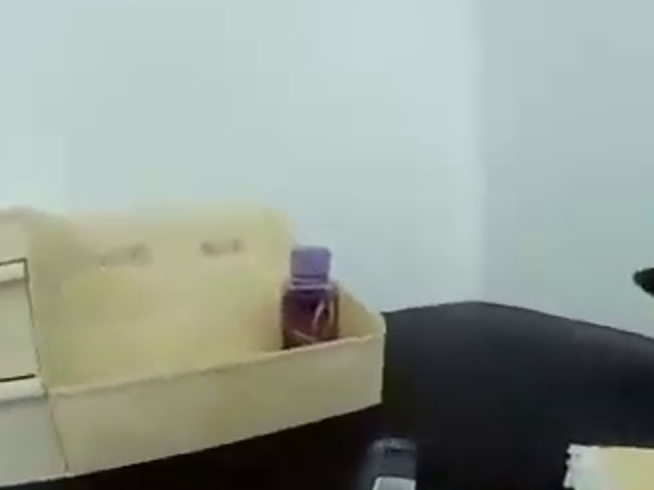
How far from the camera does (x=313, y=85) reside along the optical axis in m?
0.495

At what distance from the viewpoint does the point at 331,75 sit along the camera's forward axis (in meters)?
0.507

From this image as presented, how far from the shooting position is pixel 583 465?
0.168 meters

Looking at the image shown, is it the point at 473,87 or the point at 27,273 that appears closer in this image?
the point at 27,273

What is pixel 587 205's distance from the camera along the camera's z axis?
0.505 meters

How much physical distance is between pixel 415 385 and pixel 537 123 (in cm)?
46.0

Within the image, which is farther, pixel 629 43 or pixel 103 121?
pixel 629 43

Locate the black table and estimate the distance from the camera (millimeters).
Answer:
(515, 387), 298 millimeters

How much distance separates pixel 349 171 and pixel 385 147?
69mm

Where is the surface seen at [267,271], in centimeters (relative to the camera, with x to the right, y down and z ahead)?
(-5.3, 2.2, 37.0)

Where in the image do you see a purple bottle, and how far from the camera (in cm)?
[309, 299], 27.9 cm

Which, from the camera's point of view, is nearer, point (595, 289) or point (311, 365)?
point (311, 365)

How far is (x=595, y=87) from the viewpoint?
0.477 metres

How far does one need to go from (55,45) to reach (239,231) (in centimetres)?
29.3

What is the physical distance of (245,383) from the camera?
0.229 meters

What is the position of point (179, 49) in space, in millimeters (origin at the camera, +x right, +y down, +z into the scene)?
(-160, -218, 406)

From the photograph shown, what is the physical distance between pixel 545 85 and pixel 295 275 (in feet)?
1.666

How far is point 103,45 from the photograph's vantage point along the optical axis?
0.362 m

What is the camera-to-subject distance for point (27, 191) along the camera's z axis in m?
0.335
